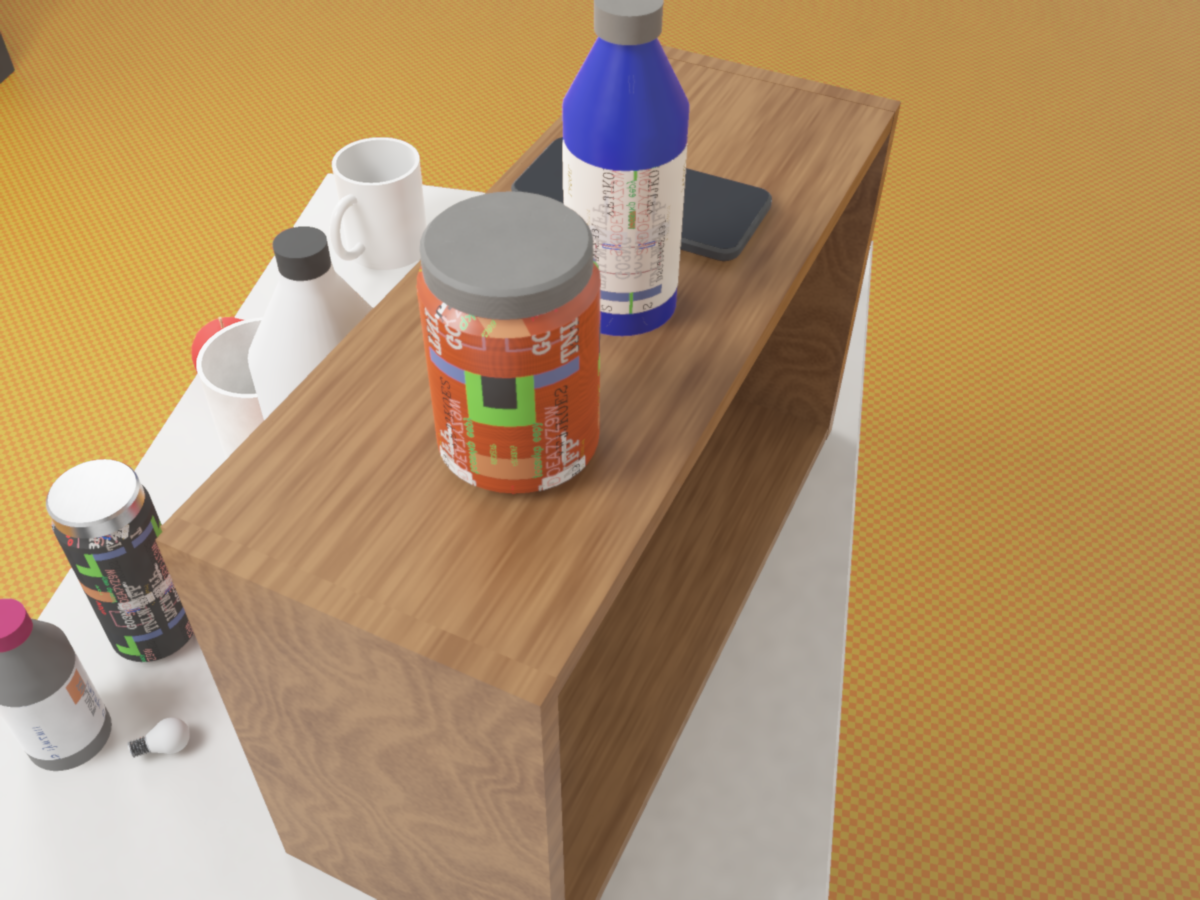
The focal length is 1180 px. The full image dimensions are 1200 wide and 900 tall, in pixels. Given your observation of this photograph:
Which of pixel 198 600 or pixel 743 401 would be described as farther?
pixel 743 401

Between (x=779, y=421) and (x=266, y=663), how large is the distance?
54.2 cm

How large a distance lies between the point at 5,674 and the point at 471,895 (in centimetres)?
31.1

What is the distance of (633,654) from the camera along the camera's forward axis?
817 millimetres

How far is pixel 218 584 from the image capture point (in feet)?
1.679

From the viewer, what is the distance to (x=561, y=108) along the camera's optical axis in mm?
2527

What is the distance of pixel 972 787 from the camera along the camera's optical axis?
1431 millimetres

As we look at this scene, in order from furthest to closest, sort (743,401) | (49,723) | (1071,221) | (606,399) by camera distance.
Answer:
(1071,221), (743,401), (49,723), (606,399)

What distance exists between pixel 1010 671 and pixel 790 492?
0.780 metres

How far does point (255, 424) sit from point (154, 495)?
0.124m

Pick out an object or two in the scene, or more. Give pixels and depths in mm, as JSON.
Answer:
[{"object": "jar", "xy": [119, 558], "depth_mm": 743}, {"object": "bottle", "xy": [629, 164], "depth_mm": 533}]

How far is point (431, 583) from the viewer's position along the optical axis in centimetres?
49.5

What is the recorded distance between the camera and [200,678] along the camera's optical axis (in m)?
0.818

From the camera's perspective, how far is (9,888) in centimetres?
71.4

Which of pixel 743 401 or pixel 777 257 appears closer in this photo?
pixel 777 257

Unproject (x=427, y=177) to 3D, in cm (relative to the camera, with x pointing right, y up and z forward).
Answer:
(-34.4, 54.3, 234.0)

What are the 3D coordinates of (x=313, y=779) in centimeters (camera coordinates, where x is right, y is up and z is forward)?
(-15.1, -17.4, 62.1)

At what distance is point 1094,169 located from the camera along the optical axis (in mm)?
2377
